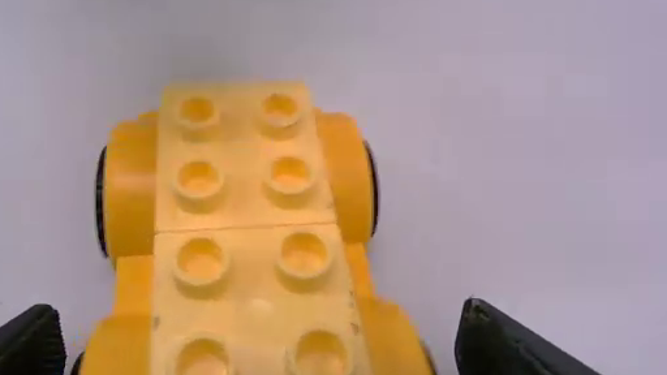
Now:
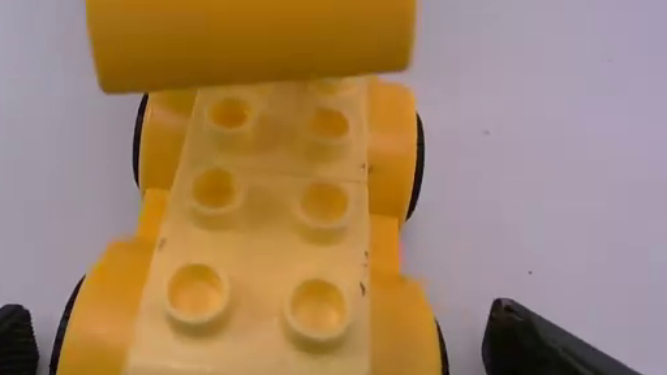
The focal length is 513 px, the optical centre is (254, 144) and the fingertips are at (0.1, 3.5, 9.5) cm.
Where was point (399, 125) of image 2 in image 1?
[350, 156]
